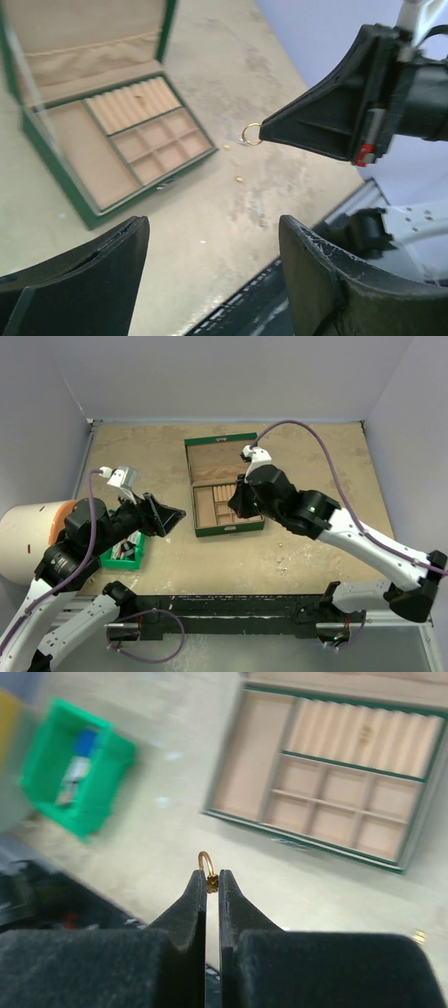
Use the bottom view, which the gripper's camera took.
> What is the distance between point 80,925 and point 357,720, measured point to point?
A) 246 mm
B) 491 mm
B
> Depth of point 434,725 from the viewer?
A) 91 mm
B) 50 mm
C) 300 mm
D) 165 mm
C
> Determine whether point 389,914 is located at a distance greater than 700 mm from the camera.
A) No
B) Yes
A
